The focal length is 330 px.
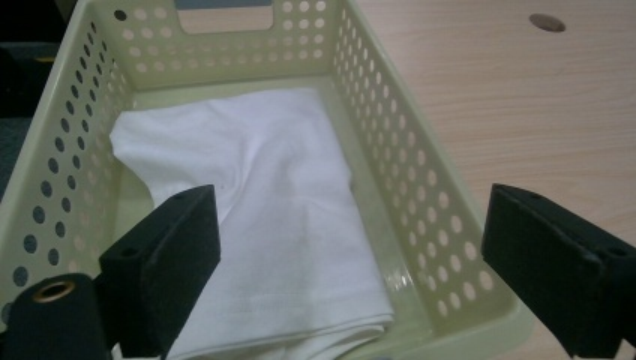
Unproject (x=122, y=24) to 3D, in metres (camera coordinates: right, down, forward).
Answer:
(-0.159, -0.126, 0.262)

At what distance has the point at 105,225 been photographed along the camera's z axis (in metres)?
0.21

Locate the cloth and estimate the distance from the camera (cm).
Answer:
[257,203], 19.6 cm

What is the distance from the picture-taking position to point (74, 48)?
21.0cm

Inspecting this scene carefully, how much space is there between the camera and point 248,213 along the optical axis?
190mm

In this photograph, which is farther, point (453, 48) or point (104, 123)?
point (453, 48)

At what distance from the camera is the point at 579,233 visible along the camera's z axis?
0.07 m

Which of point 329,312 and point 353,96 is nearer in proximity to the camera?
point 329,312

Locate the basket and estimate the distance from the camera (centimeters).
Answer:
(416, 176), 20.0 centimeters

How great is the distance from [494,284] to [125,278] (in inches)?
5.71

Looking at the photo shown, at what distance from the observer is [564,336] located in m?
0.07

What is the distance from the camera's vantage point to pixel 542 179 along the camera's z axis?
280 mm

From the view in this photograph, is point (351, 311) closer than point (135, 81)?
Yes

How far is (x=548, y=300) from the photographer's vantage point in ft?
0.24

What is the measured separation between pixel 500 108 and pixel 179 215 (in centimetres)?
34.7

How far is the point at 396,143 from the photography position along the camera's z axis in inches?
8.68

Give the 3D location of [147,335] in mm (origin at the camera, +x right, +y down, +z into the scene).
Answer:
(-33, 30, 63)

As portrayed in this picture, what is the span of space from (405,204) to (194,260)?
162mm

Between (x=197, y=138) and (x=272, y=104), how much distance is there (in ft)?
0.25
